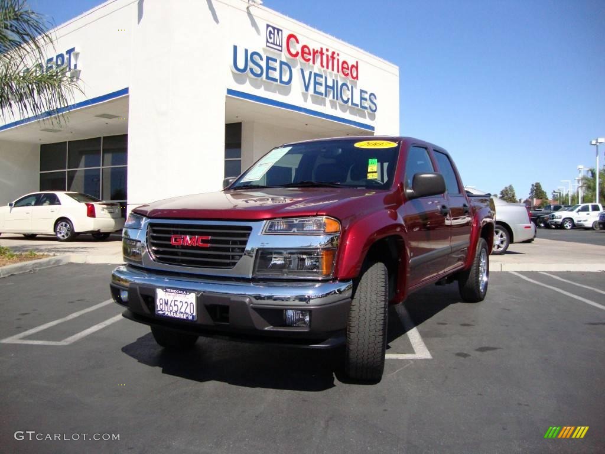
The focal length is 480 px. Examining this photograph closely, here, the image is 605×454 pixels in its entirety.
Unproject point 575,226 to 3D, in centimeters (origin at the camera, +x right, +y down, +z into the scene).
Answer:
(1817, -6, 3170)

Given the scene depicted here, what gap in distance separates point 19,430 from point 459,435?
245 centimetres

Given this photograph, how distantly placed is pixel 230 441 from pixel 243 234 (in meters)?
1.18

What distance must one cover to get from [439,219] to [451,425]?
2182 mm

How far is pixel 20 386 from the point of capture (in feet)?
10.9

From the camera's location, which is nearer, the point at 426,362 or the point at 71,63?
the point at 426,362

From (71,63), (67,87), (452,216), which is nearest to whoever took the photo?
(452,216)

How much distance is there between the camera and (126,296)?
3.33 m

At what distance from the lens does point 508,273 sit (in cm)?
859

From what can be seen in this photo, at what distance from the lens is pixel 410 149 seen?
4359 millimetres

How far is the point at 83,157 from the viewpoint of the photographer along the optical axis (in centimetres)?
1983

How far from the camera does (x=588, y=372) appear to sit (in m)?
3.61

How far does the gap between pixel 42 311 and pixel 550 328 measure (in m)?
5.59

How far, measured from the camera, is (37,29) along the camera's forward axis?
9578 mm

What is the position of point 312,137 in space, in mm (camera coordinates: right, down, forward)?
(392, -3601, 19141)

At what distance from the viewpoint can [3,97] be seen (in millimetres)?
9578

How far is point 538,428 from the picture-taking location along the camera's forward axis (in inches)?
106

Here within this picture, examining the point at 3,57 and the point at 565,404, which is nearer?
the point at 565,404

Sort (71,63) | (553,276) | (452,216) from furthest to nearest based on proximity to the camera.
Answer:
(71,63)
(553,276)
(452,216)

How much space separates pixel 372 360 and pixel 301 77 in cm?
1247

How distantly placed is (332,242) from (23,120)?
16.5 m

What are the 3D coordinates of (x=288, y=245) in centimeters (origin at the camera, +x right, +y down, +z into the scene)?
(-9, 11, 285)

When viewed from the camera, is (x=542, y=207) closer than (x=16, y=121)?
No
